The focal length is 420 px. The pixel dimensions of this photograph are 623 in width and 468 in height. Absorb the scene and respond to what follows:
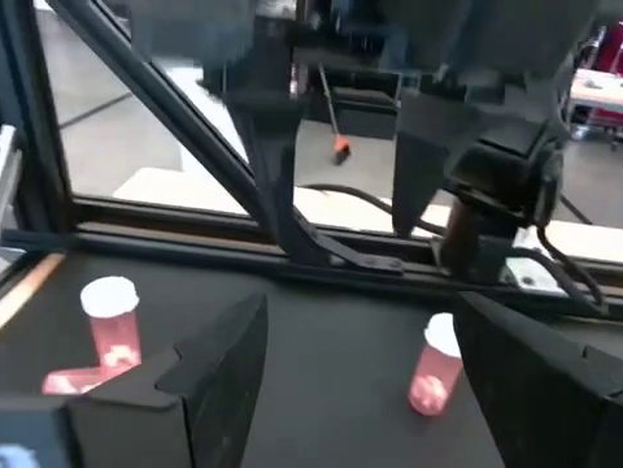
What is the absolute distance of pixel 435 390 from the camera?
24.7 cm

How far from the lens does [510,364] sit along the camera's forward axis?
0.078m

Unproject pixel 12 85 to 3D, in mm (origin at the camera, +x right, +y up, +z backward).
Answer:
(-201, 100, -283)

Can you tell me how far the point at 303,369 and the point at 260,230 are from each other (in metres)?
0.146

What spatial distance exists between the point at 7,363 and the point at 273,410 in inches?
6.52

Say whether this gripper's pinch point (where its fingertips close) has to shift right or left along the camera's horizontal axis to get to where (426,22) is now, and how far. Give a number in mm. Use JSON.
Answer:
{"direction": "right", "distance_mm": 22}

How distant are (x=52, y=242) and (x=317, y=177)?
2368 mm

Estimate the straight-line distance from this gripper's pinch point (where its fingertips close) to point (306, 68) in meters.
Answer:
0.105

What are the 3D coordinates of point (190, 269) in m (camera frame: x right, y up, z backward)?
(-0.101, -0.030, -0.352)

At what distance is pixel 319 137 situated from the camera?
10.971 feet

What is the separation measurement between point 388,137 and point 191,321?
3320mm

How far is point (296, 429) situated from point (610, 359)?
204 millimetres

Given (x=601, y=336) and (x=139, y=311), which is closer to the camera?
(x=139, y=311)

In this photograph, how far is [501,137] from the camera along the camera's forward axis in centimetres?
27.8

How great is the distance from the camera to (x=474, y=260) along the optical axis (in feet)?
1.091

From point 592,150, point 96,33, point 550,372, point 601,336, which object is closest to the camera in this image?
point 550,372

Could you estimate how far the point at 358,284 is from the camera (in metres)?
0.349

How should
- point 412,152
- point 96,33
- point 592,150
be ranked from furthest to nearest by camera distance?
1. point 592,150
2. point 96,33
3. point 412,152

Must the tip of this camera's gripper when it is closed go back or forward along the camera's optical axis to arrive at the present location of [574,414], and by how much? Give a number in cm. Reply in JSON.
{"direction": "back", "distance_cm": 4.7}

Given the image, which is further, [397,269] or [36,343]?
[397,269]

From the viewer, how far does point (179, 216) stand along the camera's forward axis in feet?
1.260

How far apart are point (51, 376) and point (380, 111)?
338.6cm

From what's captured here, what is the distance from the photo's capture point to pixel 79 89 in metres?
3.615

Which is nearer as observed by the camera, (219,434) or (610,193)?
(219,434)

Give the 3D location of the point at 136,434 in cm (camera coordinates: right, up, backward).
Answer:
(-1.9, -2.2, -4.6)

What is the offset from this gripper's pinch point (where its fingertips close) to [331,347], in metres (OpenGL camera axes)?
(0.002, -0.061, -0.188)

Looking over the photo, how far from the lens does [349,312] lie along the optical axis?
1.086ft
